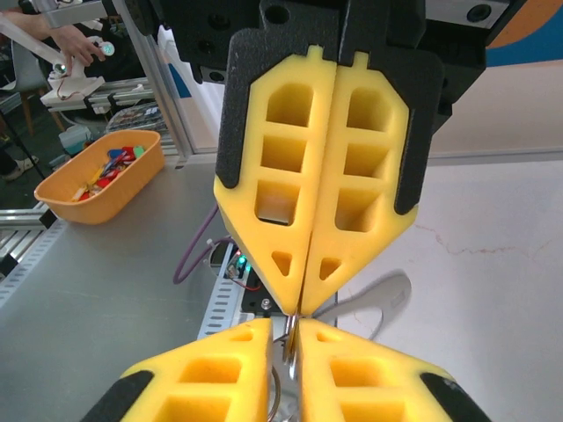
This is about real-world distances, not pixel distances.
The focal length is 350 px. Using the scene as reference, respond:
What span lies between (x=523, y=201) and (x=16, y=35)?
1.374m

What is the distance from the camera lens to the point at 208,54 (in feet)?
0.377

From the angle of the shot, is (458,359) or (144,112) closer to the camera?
(458,359)

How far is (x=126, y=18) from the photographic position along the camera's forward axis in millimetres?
596

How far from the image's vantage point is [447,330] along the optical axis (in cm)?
39.0

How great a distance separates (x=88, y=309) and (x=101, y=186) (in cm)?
30.4

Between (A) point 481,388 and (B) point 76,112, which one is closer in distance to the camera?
(A) point 481,388

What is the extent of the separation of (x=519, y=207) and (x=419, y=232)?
0.157 meters

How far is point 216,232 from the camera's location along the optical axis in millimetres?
569

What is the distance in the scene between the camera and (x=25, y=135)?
10.145 ft

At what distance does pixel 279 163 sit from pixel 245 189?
0.013 meters

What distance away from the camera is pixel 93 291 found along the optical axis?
0.517m

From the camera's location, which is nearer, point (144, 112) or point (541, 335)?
point (541, 335)

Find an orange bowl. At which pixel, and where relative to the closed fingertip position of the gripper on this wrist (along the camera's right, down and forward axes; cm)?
[110,189], offset (-30.4, -7.2, 52.0)

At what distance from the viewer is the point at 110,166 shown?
749 millimetres

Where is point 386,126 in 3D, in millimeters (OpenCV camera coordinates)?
(26, -21, 84)

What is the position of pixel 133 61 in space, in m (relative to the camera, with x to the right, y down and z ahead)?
(-0.588, -0.599, 1.378)

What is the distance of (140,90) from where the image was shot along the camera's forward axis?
1096 millimetres
